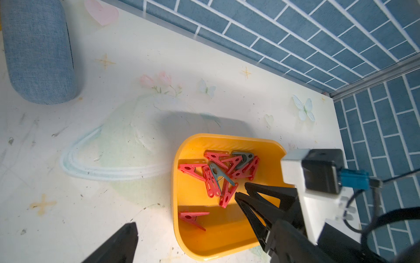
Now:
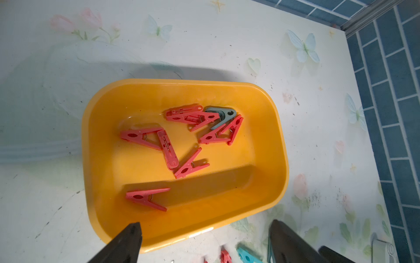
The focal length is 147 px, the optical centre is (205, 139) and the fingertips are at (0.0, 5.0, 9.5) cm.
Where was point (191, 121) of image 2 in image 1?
[224, 159]
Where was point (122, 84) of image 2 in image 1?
[196, 136]
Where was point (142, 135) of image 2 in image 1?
[193, 168]
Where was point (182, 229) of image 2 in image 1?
[217, 248]
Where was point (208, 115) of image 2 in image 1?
[235, 157]
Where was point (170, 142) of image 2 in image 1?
[212, 176]
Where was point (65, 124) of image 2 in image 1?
[141, 154]
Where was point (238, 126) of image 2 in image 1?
[257, 165]
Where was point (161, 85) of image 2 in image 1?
[215, 138]
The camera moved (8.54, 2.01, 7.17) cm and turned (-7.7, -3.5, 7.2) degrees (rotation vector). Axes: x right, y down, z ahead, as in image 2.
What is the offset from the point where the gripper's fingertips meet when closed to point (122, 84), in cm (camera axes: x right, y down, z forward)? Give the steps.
Same point in image 1: (196, 136)
Lens distortion: small
With the camera's turn undone = (196, 136) rotated by (7.7, 3.5, -7.2) degrees = (203, 117)
Disparity in x = 203 - 122 = 81 px
Pixels from centre = 203 - 205 = -2 px
Depth = (focal length * move right - pixels from centre * move ahead) / disparity = (147 * 8.54 - (-2) * 7.17) / 81 = (1255.38 - (-14.34)) / 81 = 1269.72 / 81 = 15.7 cm
Right of the camera: about -8.9 cm
Down from the camera: about -5.5 cm
From the fingertips = (right, down, depth) - fingertips = (-8.9, -5.5, 15.7) - (0.0, 5.0, 9.5) = (-8.9, -10.5, 6.2) cm
If I closed now, would that point be between the fingertips? no
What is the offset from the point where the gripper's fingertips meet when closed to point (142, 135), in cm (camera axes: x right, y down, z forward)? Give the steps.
Same point in image 1: (193, 168)
Lens distortion: small
With the camera's turn undone = (193, 168) rotated by (7.7, 3.5, -7.2) degrees = (205, 149)
Disparity in x = 205 - 142 = 63 px
Pixels from centre = 205 - 205 = 0 px
Depth = (focal length * move right - pixels from centre * move ahead) / disparity = (147 * 8.54 - 0 * 7.17) / 63 = (1255.38 - 0) / 63 = 1255.38 / 63 = 19.9 cm
Right of the camera = (x - centre x) * depth / focal length = (142 - 205) * 19.9 / 147 = -8.5 cm
Down from the camera = (y - centre y) * depth / focal length = (135 - 139) * 19.9 / 147 = -0.5 cm
From the fingertips = (right, down, depth) - fingertips = (-8.5, -0.5, 19.9) - (0.0, 5.0, 9.5) = (-8.5, -5.5, 10.4) cm
If I closed now, would that point be between the fingertips? no
